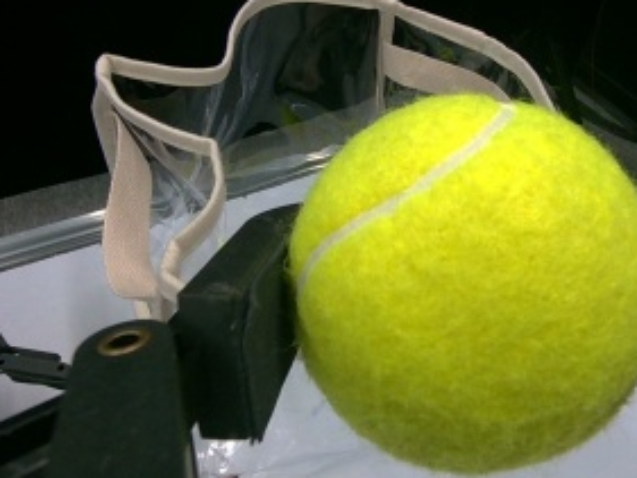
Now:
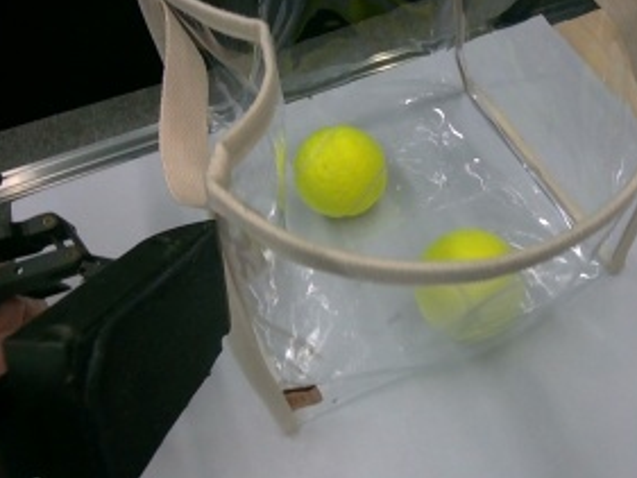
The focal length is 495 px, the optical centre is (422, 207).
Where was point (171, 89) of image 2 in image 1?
[117, 192]
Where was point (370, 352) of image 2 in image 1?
[295, 442]
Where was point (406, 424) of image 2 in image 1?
out of view
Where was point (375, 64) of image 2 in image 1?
[307, 164]
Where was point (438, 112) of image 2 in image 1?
hidden
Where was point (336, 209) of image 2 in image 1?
hidden
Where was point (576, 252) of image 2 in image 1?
hidden
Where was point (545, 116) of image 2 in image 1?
hidden
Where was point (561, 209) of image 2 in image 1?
hidden
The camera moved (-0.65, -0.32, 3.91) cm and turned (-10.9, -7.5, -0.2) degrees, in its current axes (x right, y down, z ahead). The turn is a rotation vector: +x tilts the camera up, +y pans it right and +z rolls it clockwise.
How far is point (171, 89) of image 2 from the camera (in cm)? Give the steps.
Match in image 1: (117, 192)
Lens distortion: small
Without the rotation = (117, 192) rotated by (10.9, 7.5, 0.2) degrees = (195, 99)
Parallax in x = 195 − 171 = 24 px
Pixels from centre = 195 − 422 = -227 px
Depth = (focal length × move right − pixels from centre × move ahead) ÷ parallax = (495 × (-0.65) − (-227) × 3.91) ÷ 24 = (-321.75 − (-887.57)) ÷ 24 = 565.82 ÷ 24 = 23.6 cm
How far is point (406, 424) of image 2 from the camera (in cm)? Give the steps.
Match in image 1: out of view, so can't triangulate
Depth by eye ≈ 30.0 cm
